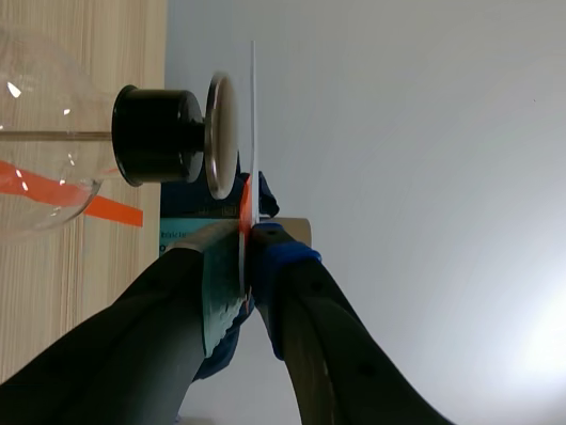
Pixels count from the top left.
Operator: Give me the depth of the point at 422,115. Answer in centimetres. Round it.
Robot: 111 cm.
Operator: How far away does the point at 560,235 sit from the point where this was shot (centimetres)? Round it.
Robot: 130 cm.
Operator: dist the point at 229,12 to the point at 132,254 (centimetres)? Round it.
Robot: 74 cm.
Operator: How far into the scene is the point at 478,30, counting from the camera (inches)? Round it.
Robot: 39 in.
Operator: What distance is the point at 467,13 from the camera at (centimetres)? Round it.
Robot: 97 cm.
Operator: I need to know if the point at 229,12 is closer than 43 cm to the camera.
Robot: Nope.
